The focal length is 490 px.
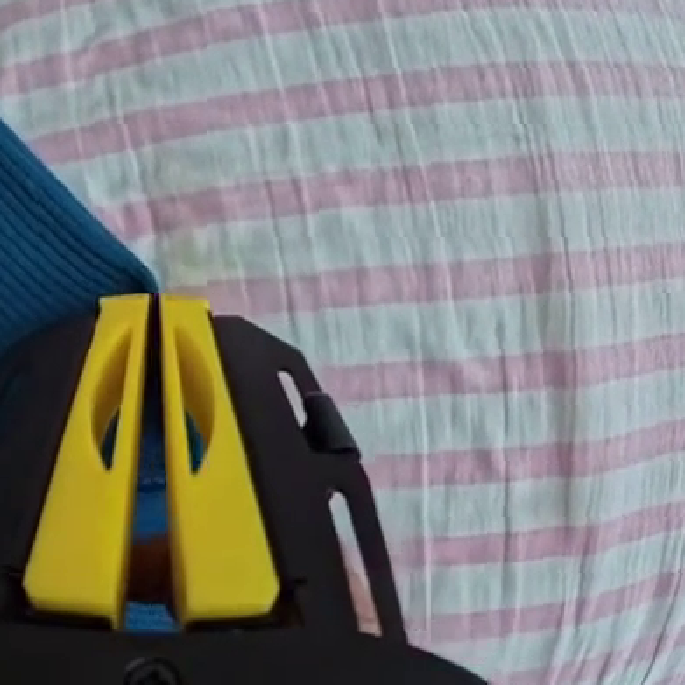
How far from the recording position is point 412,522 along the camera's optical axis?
0.20m

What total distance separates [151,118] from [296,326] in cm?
10.2

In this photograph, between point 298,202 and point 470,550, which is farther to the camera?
point 470,550

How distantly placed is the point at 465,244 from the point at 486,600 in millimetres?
149

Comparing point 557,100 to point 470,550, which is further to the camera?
point 470,550

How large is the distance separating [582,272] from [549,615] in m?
0.15

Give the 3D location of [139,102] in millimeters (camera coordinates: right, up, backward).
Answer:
(-76, 98, -169)

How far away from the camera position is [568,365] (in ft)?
0.65

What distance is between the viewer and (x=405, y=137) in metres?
0.18

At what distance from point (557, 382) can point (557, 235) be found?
0.185 feet

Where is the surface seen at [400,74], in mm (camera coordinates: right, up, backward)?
(28, 101, -177)

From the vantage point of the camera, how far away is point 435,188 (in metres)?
0.18

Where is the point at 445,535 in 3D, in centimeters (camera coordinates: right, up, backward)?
(4.7, -7.9, -20.3)

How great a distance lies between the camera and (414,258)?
18.8 centimetres

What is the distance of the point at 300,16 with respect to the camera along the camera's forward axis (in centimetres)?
17.0

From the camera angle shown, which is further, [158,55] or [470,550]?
[470,550]

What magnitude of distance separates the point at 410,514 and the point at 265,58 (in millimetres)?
191

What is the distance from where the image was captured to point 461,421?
19.8 centimetres

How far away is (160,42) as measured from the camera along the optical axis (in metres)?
0.17

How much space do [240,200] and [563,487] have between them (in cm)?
17.8

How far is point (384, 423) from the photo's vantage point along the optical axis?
0.20 m
